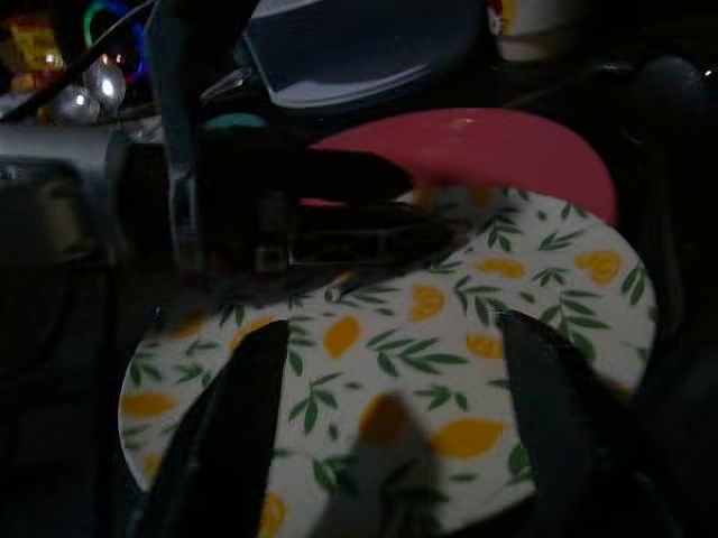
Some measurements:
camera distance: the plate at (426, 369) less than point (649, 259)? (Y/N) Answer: Y
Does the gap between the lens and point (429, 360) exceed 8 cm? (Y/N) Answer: Y
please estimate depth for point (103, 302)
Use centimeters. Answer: Approximately 26.8 cm.
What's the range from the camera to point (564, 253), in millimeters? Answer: About 169 mm.
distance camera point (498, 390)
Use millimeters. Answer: The camera is 126 mm from point (498, 390).
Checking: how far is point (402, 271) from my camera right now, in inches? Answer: Roughly 7.3 in.
